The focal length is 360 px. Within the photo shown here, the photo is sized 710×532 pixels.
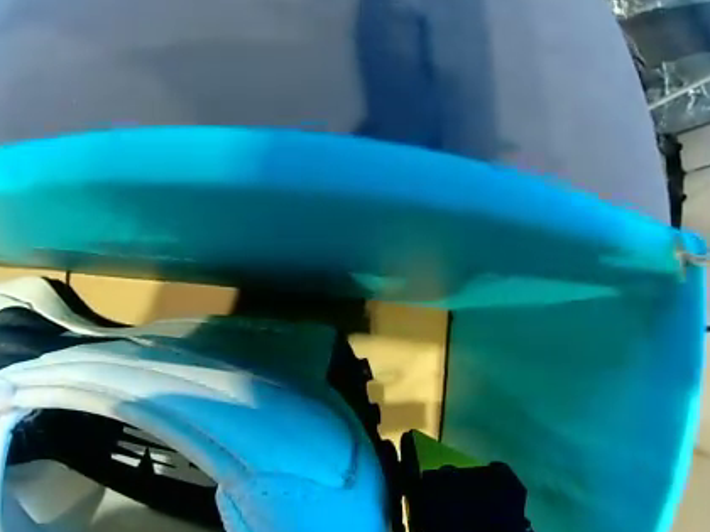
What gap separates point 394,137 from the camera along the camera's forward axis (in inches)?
7.71

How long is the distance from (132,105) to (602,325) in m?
0.255

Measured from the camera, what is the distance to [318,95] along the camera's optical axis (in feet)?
0.633

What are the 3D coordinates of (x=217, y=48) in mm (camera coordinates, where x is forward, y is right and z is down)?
(188, -91, -142)

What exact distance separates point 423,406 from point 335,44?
223mm

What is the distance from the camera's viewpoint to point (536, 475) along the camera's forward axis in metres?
0.091

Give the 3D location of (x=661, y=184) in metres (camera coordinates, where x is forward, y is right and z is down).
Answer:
(0.238, 0.285, -0.085)

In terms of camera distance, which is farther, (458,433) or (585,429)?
(458,433)

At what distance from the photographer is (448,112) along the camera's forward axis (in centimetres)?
20.5

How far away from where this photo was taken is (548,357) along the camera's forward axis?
3.88 inches

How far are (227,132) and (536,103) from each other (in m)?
0.254

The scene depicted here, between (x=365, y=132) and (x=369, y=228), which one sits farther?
(x=365, y=132)

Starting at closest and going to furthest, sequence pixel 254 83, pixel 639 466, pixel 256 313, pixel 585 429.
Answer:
pixel 639 466, pixel 585 429, pixel 256 313, pixel 254 83

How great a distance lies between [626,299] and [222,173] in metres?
0.089

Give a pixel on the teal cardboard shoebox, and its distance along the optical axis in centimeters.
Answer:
(264, 203), 4.7 centimeters

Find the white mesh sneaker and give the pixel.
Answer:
[178, 406]

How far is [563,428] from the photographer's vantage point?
3.33 inches

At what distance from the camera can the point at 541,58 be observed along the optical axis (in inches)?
9.02

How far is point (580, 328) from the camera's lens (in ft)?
0.279
